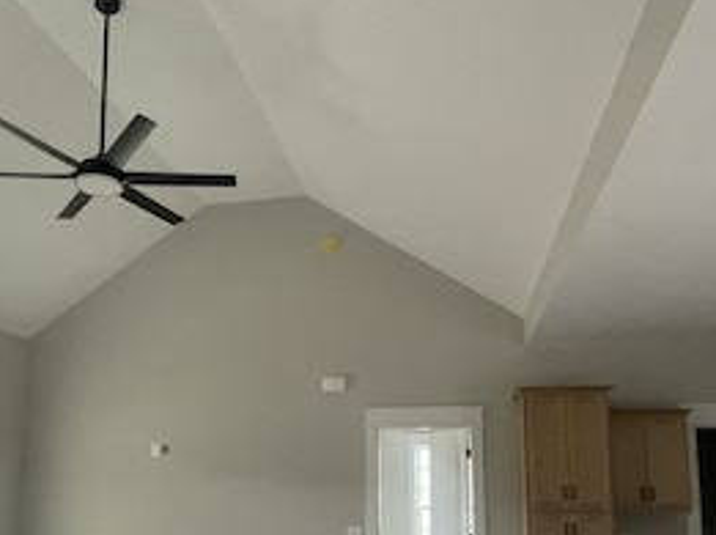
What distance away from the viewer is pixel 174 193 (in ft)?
20.4

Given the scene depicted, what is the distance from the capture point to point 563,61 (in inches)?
111

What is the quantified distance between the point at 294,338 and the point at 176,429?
1.41m

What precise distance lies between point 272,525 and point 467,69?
14.0 ft

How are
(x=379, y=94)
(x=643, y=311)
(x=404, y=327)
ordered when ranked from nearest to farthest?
1. (x=379, y=94)
2. (x=643, y=311)
3. (x=404, y=327)

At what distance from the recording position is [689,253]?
386 cm

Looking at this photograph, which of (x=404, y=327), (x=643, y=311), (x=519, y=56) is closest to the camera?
(x=519, y=56)

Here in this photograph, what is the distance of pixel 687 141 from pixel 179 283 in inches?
192

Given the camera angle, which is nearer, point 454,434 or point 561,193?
point 561,193

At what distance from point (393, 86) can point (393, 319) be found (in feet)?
9.78

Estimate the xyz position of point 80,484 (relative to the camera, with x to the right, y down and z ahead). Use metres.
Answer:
(-2.72, 2.12, 6.11)

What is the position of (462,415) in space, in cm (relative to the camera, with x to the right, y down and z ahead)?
(84, 131, 590)

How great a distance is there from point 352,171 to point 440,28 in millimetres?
2193

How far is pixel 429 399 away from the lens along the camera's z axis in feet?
19.7

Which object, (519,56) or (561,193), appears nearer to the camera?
(519,56)

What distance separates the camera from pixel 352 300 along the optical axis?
6.31 metres

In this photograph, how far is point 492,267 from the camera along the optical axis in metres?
5.48

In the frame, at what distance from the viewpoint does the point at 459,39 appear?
2.97 meters

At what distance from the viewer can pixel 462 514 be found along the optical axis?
5972mm

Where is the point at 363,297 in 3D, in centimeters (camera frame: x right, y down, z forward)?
(0, 32, 631)

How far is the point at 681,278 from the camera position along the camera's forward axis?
14.1 ft

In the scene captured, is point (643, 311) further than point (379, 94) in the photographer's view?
Yes

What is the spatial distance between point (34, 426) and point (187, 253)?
7.68ft
